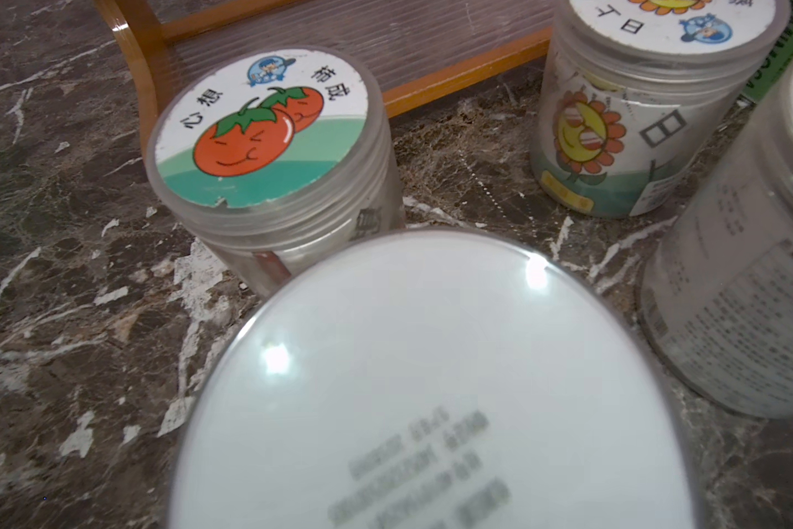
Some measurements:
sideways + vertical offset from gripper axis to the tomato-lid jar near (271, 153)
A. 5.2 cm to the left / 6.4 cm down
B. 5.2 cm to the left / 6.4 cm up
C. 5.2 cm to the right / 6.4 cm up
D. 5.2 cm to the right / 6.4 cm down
B
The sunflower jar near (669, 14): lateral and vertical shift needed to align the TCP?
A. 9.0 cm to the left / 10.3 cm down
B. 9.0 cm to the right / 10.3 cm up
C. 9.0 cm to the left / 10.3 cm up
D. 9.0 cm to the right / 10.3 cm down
B
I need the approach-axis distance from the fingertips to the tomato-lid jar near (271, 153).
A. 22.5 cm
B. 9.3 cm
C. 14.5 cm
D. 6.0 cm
D
